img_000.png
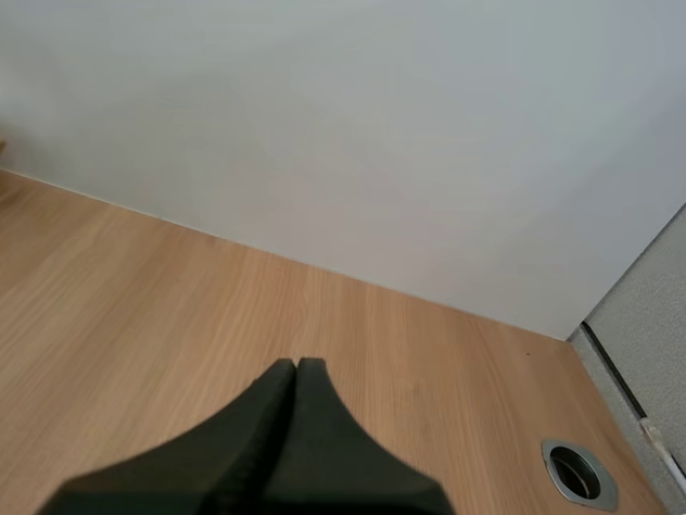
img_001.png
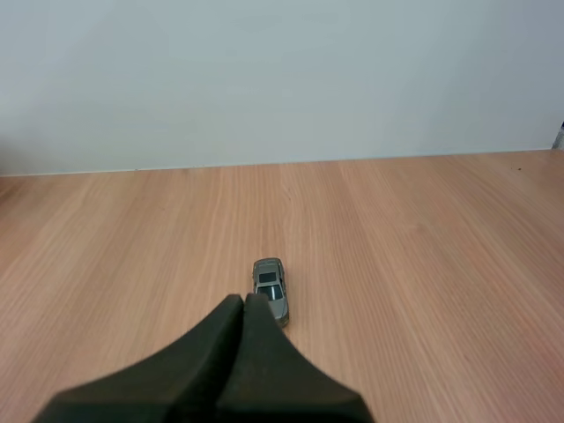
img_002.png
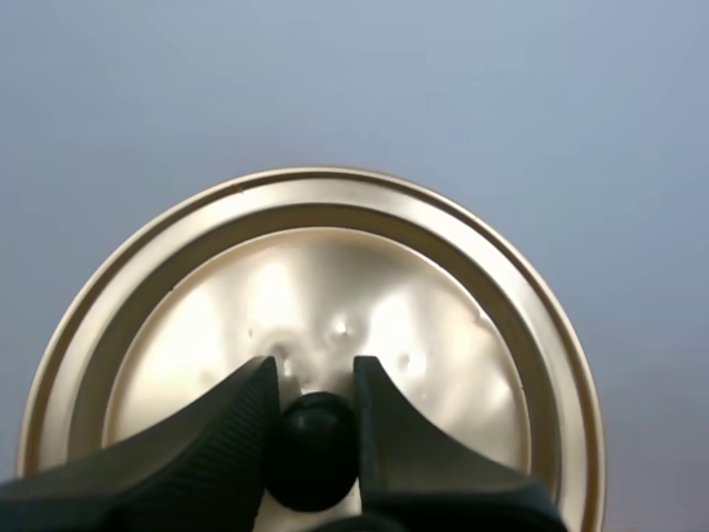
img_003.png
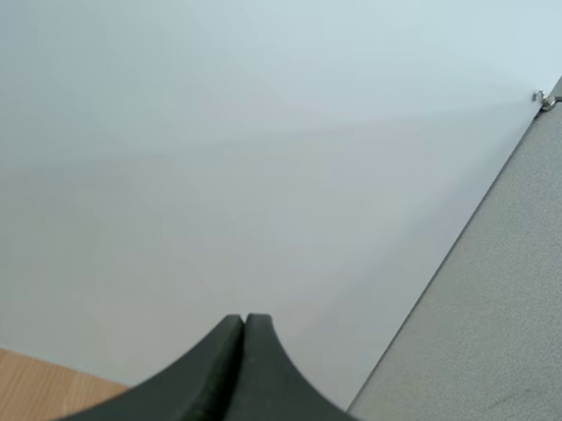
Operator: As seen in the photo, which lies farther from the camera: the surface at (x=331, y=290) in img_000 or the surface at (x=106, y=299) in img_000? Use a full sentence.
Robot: Between the surface at (x=331, y=290) in img_000 and the surface at (x=106, y=299) in img_000, the more distant from the lens is the surface at (x=331, y=290) in img_000.
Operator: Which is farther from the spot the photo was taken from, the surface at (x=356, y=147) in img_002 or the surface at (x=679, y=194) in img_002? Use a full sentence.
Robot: Measured from the camera, the farther of the surface at (x=356, y=147) in img_002 and the surface at (x=679, y=194) in img_002 is the surface at (x=679, y=194) in img_002.
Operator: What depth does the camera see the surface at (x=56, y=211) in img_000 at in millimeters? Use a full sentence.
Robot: Along the camera's viewing axis, the surface at (x=56, y=211) in img_000 is 491mm out.
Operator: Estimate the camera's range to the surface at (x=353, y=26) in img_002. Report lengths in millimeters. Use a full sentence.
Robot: The z-distance from the camera to the surface at (x=353, y=26) in img_002 is 229mm.
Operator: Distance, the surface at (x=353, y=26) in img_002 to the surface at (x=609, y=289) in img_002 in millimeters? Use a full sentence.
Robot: The distance of the surface at (x=353, y=26) in img_002 from the surface at (x=609, y=289) in img_002 is about 254mm.
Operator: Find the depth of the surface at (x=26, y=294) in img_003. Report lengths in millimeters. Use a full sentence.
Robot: The surface at (x=26, y=294) in img_003 lies at roughly 472mm from the camera.
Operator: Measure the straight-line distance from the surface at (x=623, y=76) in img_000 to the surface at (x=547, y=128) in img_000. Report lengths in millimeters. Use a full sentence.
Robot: A straight line from the surface at (x=623, y=76) in img_000 to the surface at (x=547, y=128) in img_000 would be 83mm long.
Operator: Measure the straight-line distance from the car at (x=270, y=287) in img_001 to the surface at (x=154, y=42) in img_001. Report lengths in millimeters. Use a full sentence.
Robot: Between the car at (x=270, y=287) in img_001 and the surface at (x=154, y=42) in img_001, the distance is 314mm.
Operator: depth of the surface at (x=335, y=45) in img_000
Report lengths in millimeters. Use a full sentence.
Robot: Relative to the camera, the surface at (x=335, y=45) in img_000 sits at a depth of 421mm.
